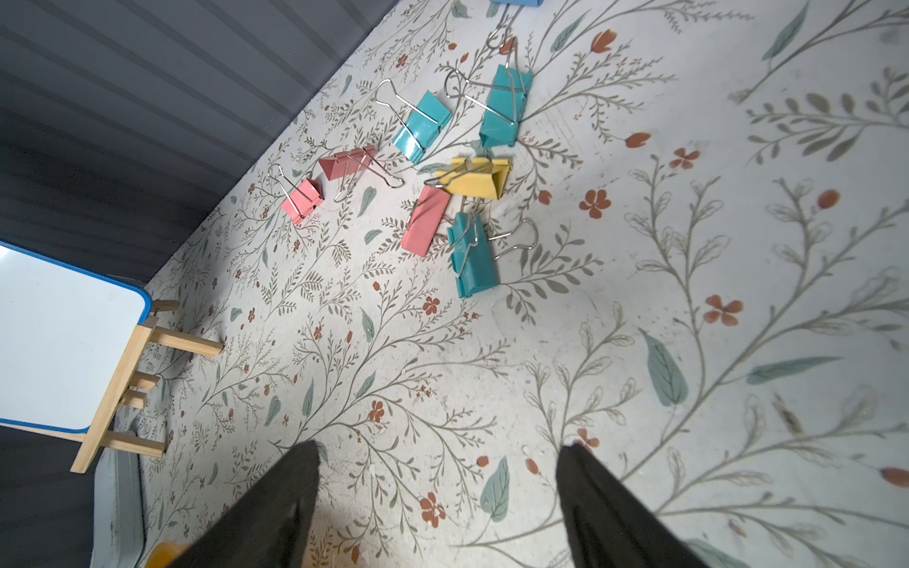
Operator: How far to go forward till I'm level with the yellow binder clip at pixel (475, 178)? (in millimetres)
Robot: Around 168 mm forward.
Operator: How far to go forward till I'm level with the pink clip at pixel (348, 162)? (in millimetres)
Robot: Around 244 mm forward.
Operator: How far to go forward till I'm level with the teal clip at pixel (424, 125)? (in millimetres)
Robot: Around 236 mm forward.
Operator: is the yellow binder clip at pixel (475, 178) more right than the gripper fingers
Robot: Yes.
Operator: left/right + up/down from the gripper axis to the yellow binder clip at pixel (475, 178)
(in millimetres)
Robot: Go 22 mm to the right and 46 mm up.
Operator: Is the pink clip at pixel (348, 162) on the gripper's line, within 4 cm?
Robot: No.
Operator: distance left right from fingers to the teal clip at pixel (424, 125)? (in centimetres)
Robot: Around 1.6 cm to the left.
